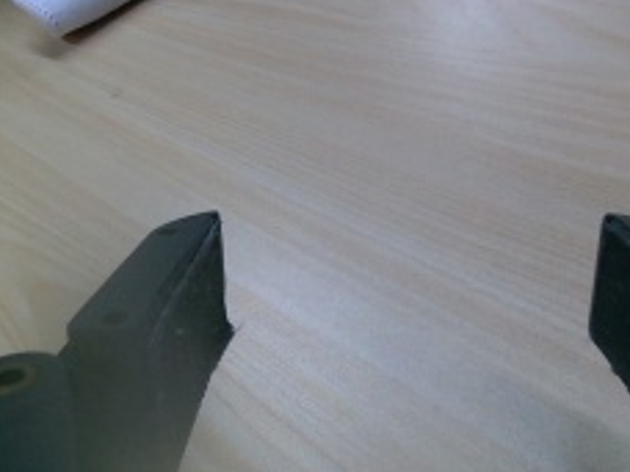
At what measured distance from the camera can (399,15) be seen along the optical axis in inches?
9.63

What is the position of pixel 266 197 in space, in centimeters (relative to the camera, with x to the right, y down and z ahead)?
(-1.6, -1.3, 20.2)

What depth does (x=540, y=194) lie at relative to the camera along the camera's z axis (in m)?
0.17

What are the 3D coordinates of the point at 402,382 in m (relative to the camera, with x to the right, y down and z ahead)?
(0.022, 0.036, 0.148)

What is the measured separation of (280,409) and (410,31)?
157mm

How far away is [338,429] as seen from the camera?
14.6cm

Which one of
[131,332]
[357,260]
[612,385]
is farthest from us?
[357,260]

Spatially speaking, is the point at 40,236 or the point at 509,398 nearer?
the point at 509,398

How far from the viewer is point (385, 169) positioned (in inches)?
7.62

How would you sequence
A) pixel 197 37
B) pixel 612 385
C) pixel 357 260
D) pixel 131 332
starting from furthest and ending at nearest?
pixel 197 37
pixel 357 260
pixel 612 385
pixel 131 332

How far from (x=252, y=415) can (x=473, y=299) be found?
6.4 cm

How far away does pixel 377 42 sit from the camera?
23.6 centimetres

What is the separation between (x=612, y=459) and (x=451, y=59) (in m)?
0.15

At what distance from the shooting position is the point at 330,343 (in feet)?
0.53

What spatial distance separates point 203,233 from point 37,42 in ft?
0.93

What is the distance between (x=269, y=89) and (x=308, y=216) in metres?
0.07

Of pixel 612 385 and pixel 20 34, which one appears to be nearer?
pixel 612 385

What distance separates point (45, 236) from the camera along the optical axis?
8.73 inches

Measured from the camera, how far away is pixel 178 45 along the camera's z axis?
27.9cm

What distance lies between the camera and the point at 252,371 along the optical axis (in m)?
0.16

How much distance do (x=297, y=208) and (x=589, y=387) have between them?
10.1cm

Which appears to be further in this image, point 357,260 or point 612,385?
point 357,260

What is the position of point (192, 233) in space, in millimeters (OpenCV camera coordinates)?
(-19, -1, 94)
